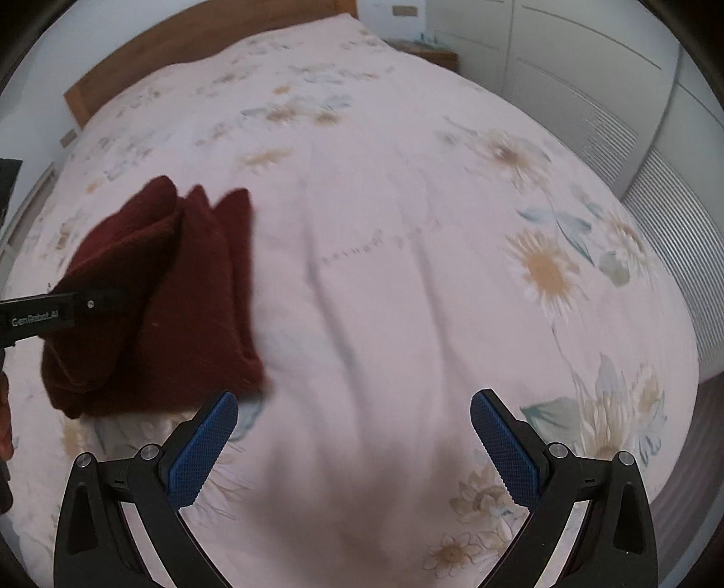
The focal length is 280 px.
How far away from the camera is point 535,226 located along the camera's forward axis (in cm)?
23.9

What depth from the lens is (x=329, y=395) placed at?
183mm

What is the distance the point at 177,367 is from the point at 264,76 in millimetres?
853

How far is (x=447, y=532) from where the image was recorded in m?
0.13

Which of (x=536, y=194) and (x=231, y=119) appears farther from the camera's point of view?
(x=231, y=119)

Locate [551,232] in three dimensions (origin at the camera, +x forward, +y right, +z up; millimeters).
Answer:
(236, 206, 81)

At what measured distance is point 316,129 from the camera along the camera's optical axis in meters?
0.34

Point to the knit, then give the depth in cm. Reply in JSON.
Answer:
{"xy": [159, 294], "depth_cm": 19.2}

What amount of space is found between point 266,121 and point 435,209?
1.158ft

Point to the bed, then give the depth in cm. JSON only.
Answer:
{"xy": [407, 272], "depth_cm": 22.1}

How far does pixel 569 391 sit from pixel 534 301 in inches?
3.21

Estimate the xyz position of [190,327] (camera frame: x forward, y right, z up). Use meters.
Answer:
(0.186, -0.127, -0.014)

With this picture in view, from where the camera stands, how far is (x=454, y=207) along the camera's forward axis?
25.1 centimetres

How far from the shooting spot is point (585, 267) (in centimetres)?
21.5

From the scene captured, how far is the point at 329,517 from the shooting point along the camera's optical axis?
14.5 centimetres

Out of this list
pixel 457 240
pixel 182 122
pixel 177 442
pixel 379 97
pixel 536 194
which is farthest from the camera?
pixel 182 122

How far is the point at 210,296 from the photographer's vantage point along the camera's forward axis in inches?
7.47

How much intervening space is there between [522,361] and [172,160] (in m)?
0.59

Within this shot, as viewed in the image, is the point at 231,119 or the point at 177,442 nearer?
the point at 177,442
